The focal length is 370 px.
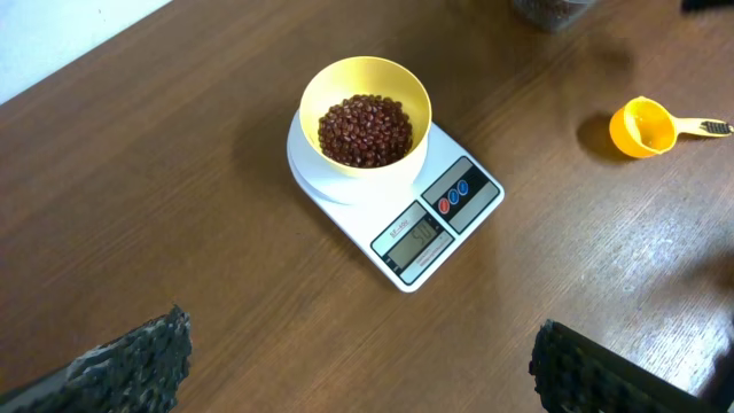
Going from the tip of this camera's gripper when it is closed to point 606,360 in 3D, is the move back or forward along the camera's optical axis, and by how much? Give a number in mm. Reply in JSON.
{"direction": "back", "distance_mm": 22}

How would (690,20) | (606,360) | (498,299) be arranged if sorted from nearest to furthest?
(606,360), (498,299), (690,20)

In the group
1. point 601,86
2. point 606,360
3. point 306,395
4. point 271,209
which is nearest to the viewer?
point 606,360

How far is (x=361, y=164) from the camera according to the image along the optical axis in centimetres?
36.1

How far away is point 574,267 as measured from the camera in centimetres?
38.0

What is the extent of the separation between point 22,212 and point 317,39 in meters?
0.39

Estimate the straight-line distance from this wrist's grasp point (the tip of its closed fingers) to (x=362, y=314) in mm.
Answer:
276

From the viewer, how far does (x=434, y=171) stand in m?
0.39

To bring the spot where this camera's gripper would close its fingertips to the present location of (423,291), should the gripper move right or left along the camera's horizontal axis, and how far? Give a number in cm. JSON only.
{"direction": "right", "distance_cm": 5.6}

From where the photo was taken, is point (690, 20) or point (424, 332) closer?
point (424, 332)

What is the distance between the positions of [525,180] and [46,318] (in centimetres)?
51.0

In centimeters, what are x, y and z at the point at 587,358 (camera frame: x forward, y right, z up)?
(7.7, 4.6, -3.2)

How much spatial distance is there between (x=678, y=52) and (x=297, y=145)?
0.50 m

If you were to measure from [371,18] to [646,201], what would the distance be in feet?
1.30

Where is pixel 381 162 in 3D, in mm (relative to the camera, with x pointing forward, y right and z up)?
(362, 13, 43)

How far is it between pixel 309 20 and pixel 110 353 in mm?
498

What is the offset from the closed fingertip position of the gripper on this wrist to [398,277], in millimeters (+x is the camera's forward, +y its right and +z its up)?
(262, 30, -33)

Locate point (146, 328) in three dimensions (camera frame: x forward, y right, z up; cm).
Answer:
(8.1, -4.9, -2.7)

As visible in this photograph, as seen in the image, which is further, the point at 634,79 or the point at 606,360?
the point at 634,79

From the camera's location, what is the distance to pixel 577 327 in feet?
1.18

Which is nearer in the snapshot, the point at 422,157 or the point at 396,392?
the point at 396,392

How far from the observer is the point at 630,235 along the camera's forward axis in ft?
1.29

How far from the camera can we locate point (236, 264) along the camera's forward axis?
378 millimetres

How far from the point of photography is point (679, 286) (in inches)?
14.75

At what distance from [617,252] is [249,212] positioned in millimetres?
389

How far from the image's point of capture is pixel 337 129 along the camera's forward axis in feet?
1.23

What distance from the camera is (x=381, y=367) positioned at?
0.35m
